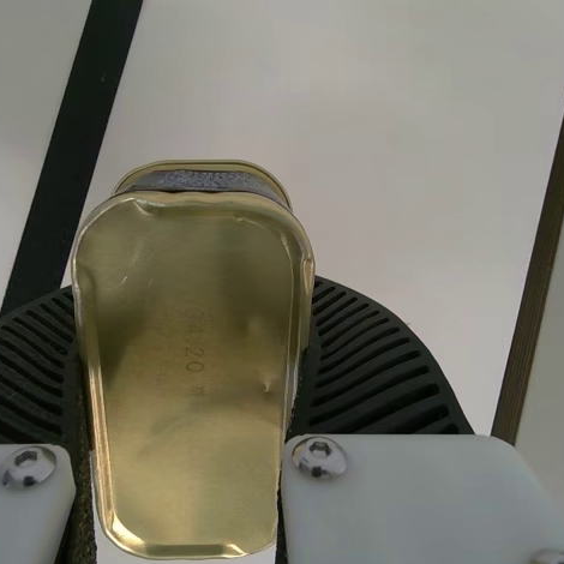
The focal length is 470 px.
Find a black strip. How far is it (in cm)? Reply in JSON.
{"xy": [66, 180], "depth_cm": 24.3}
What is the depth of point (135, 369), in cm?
9.6
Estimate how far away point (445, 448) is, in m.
0.07
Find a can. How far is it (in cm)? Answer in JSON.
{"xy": [191, 373], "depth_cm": 9.7}
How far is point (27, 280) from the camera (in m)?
0.24
